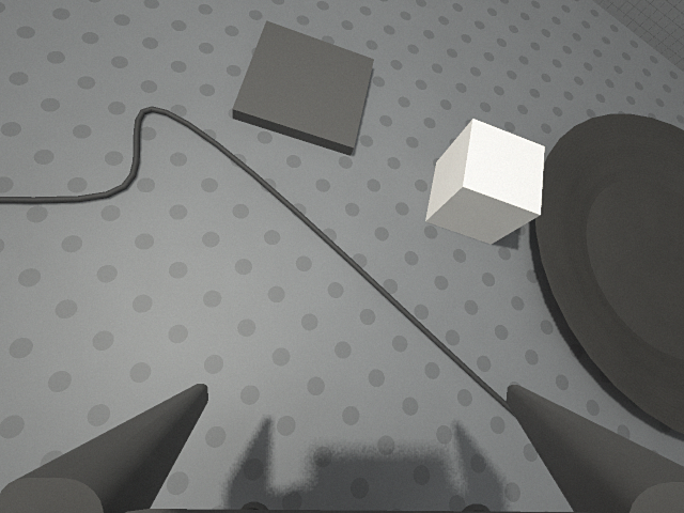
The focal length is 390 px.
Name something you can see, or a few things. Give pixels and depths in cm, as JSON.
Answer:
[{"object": "plate", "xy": [621, 252], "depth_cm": 29.1}, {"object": "tile", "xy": [305, 89], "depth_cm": 26.5}, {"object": "block", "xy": [486, 183], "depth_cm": 22.3}]

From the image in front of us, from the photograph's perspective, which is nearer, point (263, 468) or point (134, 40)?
point (263, 468)

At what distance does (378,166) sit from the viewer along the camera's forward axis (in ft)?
0.887

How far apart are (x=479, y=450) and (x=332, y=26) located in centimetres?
31.5

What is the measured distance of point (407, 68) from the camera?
30.6cm

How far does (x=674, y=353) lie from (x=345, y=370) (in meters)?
0.239

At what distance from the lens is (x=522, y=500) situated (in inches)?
8.66

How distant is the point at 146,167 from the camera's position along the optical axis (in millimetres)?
232

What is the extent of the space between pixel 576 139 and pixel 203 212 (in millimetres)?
283

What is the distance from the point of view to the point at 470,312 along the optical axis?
0.250 m

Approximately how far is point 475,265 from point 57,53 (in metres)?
0.300

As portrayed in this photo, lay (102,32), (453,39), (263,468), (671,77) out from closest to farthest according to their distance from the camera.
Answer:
1. (263,468)
2. (102,32)
3. (453,39)
4. (671,77)

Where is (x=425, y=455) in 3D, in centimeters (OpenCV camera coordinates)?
(4.7, 11.1, 21.6)

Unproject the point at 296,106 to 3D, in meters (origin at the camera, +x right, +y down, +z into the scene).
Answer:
(-0.030, -0.101, 0.259)

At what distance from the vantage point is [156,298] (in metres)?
0.209

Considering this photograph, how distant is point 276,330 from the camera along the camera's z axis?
0.717 ft

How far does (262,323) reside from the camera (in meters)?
0.218

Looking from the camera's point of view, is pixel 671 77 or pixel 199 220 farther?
pixel 671 77
